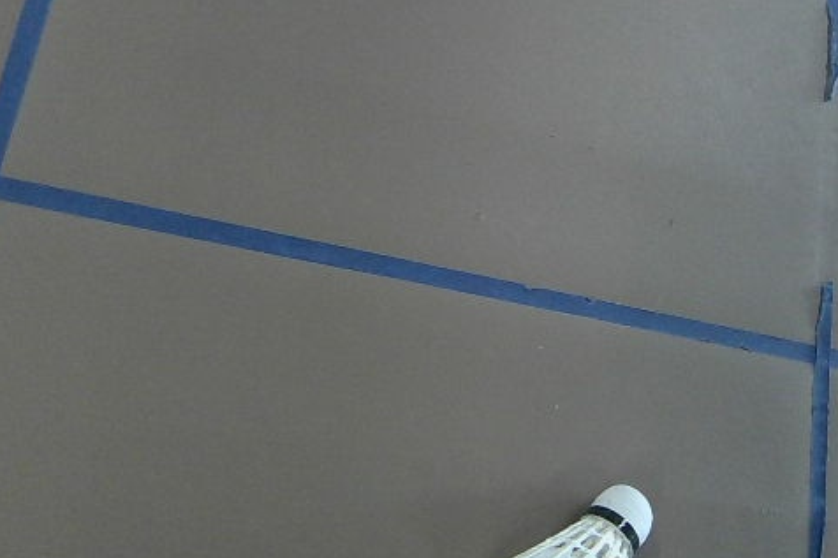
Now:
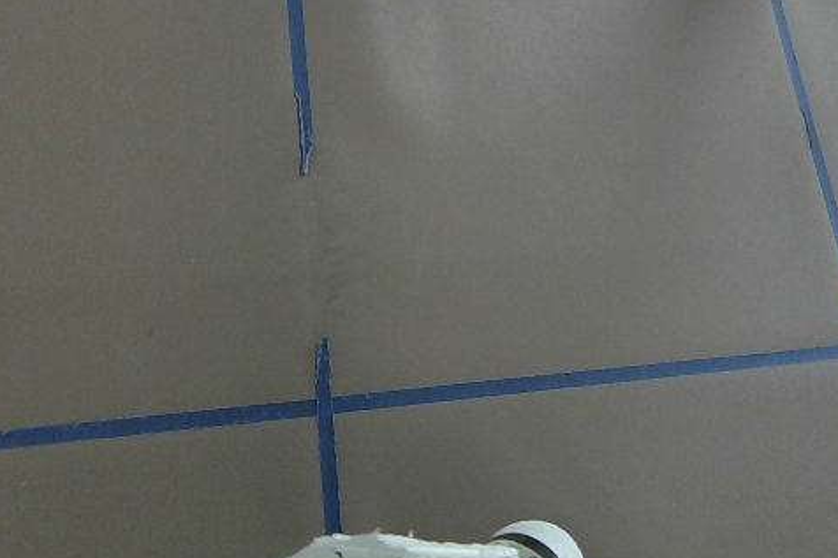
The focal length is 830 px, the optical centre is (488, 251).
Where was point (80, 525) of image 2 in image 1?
[582, 412]
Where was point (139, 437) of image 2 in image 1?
[647, 335]
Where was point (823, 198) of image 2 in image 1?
out of view
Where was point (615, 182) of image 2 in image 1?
out of view
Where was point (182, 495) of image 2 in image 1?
[680, 410]
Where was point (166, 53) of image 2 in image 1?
out of view
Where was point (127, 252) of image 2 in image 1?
[656, 133]
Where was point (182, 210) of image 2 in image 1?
[711, 103]
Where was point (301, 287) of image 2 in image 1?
[814, 221]
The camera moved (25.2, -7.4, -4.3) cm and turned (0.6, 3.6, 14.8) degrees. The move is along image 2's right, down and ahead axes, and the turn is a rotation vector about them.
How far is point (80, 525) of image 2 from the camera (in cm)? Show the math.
Match in image 1: (582, 412)
Lens distortion: small
Without the rotation = (582, 412) rotated by (-0.6, -3.6, -14.8) degrees = (569, 397)
Disparity in x = 569 - 80 = 489 px
Pixels from centre = 569 - 488 = 81 px
Depth = (focal length * move right - pixels from centre * move ahead) / disparity = (830 * 25.2 - 81 * (-4.3)) / 489 = (20916 - (-348.3)) / 489 = 21264.3 / 489 = 43.5 cm
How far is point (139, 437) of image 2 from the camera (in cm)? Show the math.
Match in image 1: (647, 335)
Lens distortion: small
Without the rotation = (647, 335) rotated by (-0.6, -3.6, -14.8) degrees = (611, 306)
Disparity in x = 611 - 139 = 472 px
Pixels from centre = 611 - 488 = 123 px
Depth = (focal length * move right - pixels from centre * move ahead) / disparity = (830 * 25.2 - 123 * (-4.3)) / 472 = (20916 - (-528.9)) / 472 = 21444.9 / 472 = 45.4 cm
